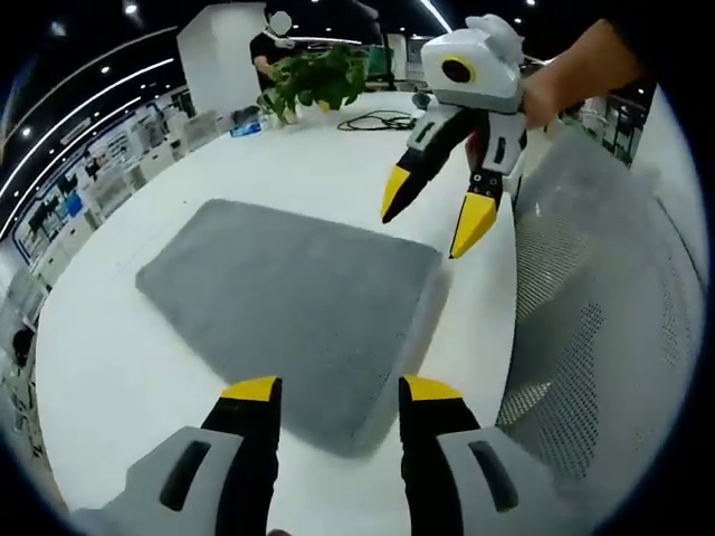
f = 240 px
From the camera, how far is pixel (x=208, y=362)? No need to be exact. Close to 18 centimetres.
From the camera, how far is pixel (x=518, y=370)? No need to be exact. Close to 14 centimetres.
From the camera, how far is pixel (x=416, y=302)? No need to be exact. Close to 21 centimetres.
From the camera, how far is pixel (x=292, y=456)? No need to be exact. Close to 13 centimetres.
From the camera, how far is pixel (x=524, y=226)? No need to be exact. Close to 25 centimetres.
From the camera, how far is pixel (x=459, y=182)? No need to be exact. Close to 35 centimetres.
